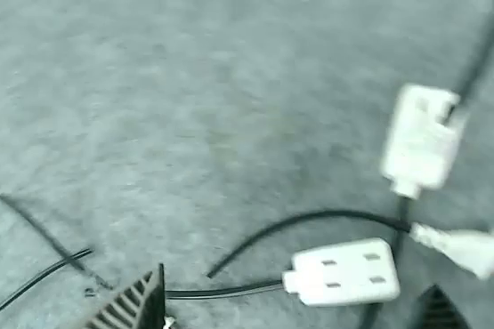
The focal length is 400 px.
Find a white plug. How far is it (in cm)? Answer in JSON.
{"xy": [354, 271], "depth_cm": 20.8}
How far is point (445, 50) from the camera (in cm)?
23.5
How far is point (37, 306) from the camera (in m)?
0.274
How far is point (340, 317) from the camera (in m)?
0.227
